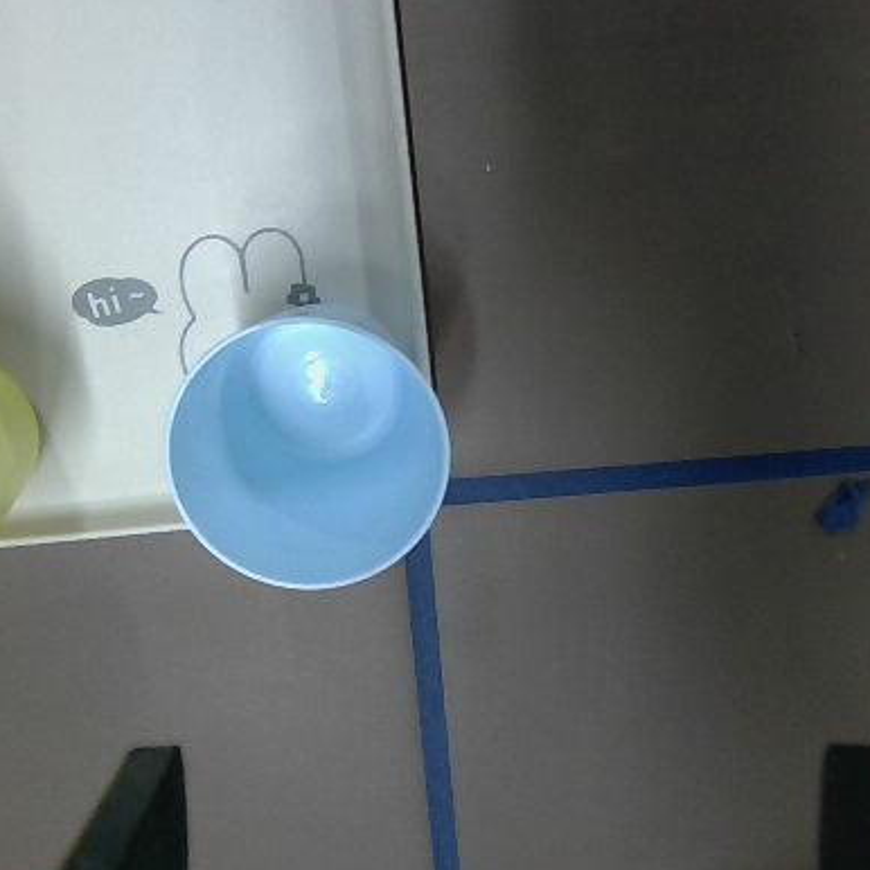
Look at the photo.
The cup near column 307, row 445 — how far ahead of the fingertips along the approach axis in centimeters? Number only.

20.2

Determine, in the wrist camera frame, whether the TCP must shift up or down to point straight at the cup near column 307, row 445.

up

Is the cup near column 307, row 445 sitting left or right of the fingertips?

left

